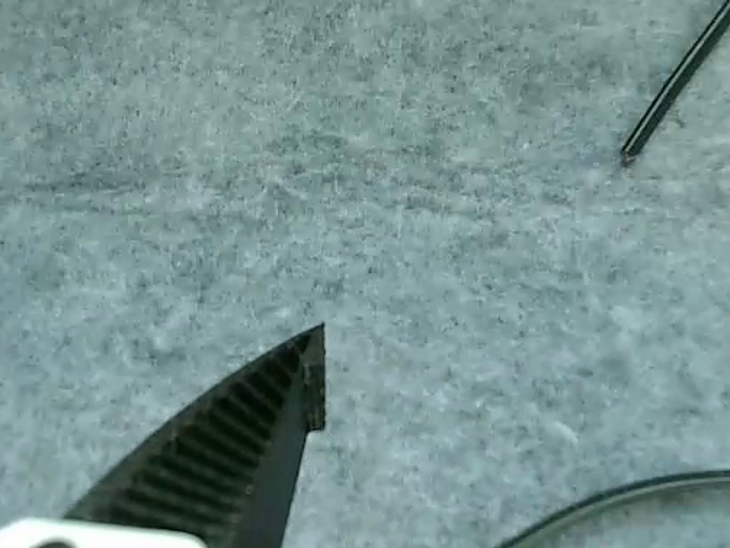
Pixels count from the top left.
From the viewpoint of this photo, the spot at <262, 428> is 4.1 inches away.
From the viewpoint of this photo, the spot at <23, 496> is 6.8 inches away.
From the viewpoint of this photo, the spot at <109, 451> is 6.7 inches away.
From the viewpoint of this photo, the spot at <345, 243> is 6.5 inches away.
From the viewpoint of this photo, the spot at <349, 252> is 6.5 inches away.
